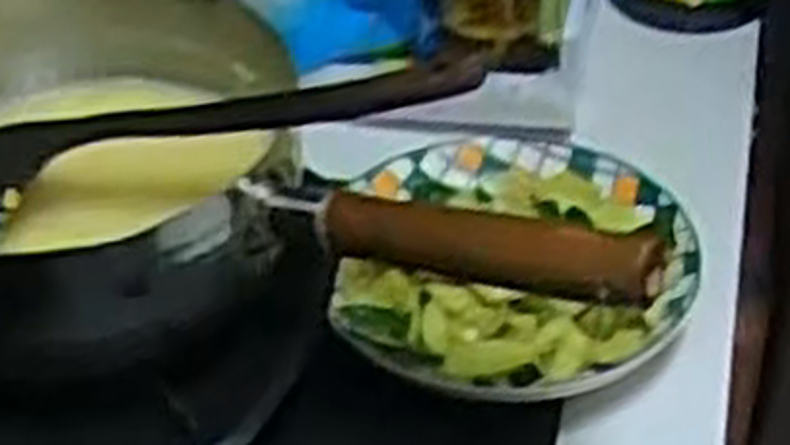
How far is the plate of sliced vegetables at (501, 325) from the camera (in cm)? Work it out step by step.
Endpoints: (334, 273), (700, 273)
True size: about 19.4 cm
Size in the image = 700 - 334 = 366 px
Focal length: about 1530 px
Depth = focal length * true size / size in the image = 1530 * 19.4 / 366 = 81.1 cm
